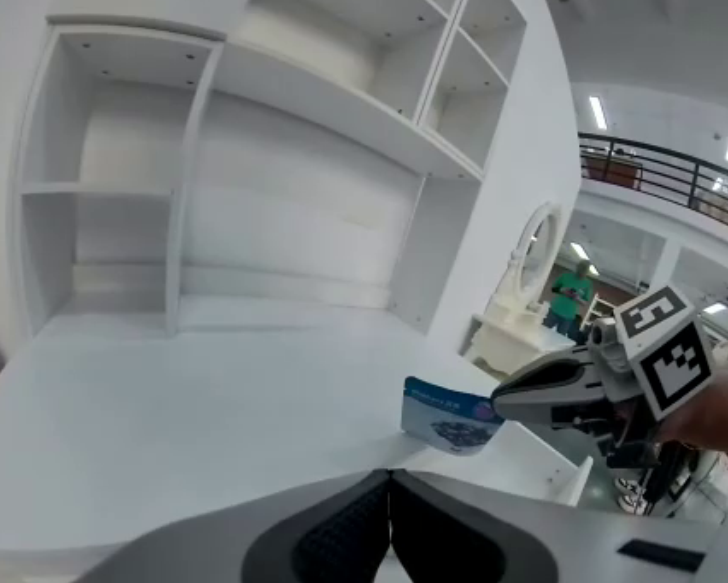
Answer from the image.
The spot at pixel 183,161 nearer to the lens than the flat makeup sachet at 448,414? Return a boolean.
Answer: false
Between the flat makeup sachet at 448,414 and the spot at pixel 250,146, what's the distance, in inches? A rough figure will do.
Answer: approximately 28 in
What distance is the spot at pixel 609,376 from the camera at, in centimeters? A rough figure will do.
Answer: approximately 15 cm
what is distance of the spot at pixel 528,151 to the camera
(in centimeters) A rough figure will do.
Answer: approximately 119 cm
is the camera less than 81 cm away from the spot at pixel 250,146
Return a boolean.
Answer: true
